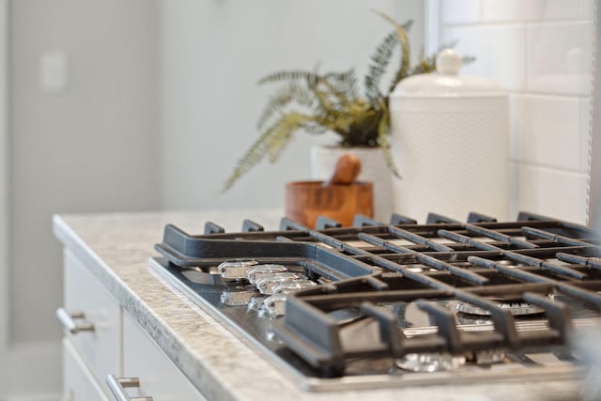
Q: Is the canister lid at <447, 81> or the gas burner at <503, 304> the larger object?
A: canister lid
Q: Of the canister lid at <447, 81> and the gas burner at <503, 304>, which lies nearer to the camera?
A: gas burner
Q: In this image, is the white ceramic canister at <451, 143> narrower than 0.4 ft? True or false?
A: false
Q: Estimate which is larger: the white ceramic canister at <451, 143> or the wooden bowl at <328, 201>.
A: white ceramic canister
